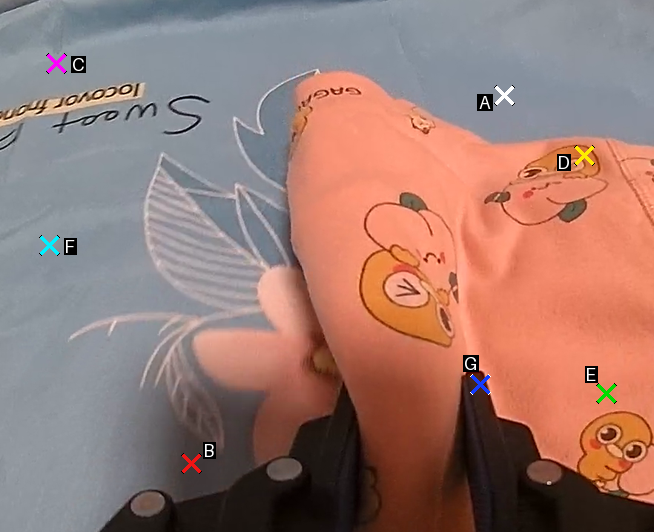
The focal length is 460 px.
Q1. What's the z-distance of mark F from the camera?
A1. 177mm

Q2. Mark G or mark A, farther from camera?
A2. mark A

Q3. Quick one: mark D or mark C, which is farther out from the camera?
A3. mark C

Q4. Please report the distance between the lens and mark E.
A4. 110mm

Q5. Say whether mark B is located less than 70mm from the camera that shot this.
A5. no

